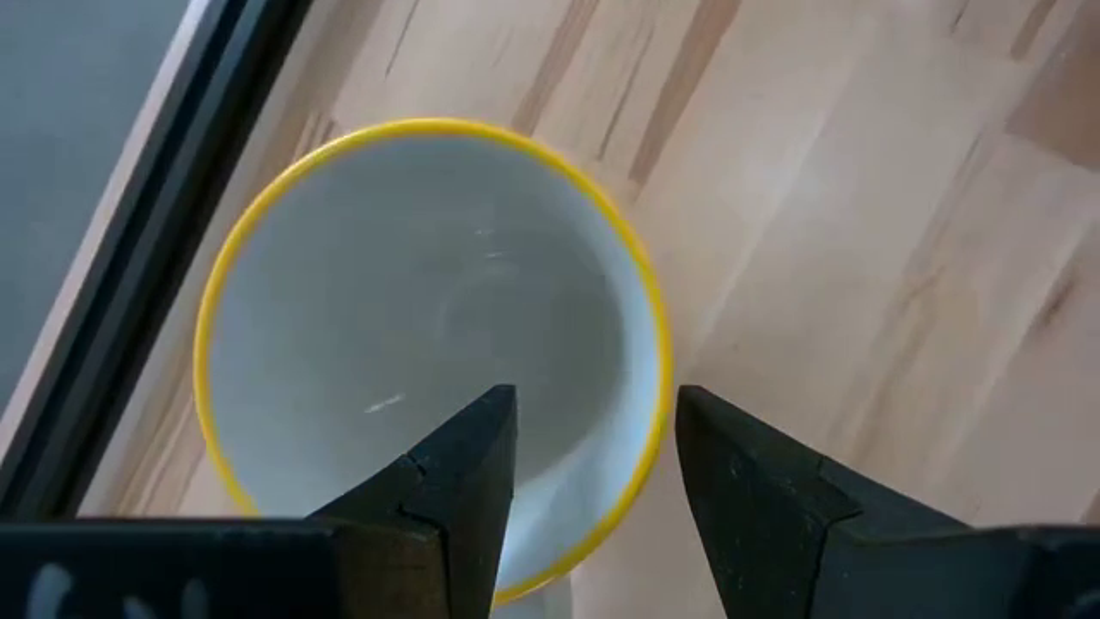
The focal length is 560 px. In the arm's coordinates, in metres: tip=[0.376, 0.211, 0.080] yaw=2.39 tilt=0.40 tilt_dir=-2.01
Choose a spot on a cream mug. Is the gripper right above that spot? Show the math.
Cream mug: at (425, 255)
Where the gripper would land: (605, 411)
Error right in the image ≈ -0.043 m
Error up in the image ≈ 0.034 m
Image right, in the arm's axes = (cos(yaw), sin(yaw)) = (cos(2.39), sin(2.39)) = (-0.731, 0.683)
Image up, in the arm's axes = (-sin(yaw), cos(yaw)) = (-0.683, -0.731)
Move = error right × image right + error up × image up = -0.043 × (-0.731, 0.683) + 0.034 × (-0.683, -0.731) = (0.008, -0.054) m
Goal = tip + move = (0.376, 0.211) + (0.008, -0.054) = (0.384, 0.157) m
Distance to move = √(0.008² + (-0.054)²) = 0.055 m
Lined up (within 0.02 m)? 0.055 ≥ 0.02, so no
